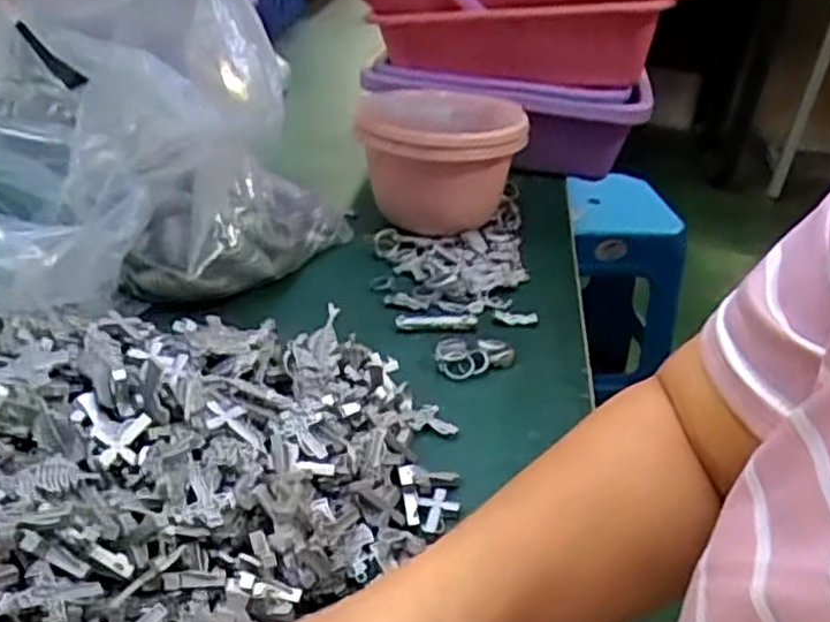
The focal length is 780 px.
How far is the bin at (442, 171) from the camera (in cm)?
68.4
